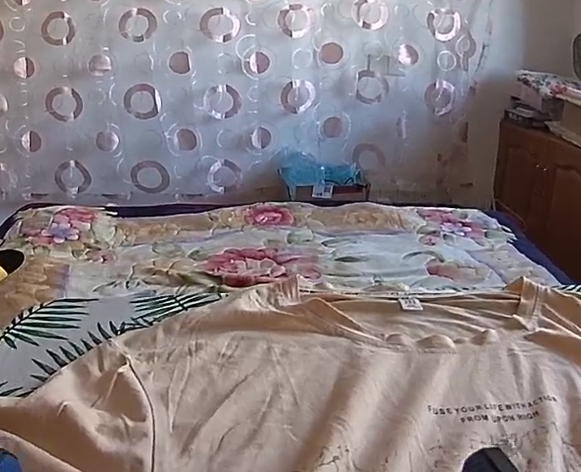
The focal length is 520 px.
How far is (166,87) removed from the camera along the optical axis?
2.02m

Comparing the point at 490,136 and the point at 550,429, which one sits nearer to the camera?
the point at 550,429

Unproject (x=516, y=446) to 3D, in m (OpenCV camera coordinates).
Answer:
(0.142, 0.123, 0.282)

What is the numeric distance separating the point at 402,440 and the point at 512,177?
7.171 ft

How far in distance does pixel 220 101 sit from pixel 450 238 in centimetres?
111.3

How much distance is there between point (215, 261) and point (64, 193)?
1157mm

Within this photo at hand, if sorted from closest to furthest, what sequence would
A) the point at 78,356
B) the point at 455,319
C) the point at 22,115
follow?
the point at 78,356, the point at 455,319, the point at 22,115

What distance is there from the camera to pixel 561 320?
423 millimetres

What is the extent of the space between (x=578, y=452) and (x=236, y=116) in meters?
1.97

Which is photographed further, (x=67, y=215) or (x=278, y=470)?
(x=67, y=215)

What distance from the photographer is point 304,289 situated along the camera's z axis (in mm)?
459

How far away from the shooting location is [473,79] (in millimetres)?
2172

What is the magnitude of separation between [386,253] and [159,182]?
116.5 cm

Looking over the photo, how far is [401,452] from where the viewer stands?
0.28 meters

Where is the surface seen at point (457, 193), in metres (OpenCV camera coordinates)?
(0.755, -0.203, 2.293)

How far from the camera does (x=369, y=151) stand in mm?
2224

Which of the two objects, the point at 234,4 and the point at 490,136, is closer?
the point at 234,4

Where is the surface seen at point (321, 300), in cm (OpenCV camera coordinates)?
(2.4, 5.0, 41.2)

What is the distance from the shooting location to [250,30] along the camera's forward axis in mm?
1999

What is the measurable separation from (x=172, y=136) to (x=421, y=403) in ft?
6.30

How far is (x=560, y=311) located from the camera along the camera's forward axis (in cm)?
43.4

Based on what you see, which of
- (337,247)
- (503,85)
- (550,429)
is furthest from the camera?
(503,85)

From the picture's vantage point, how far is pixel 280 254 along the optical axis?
4.200ft
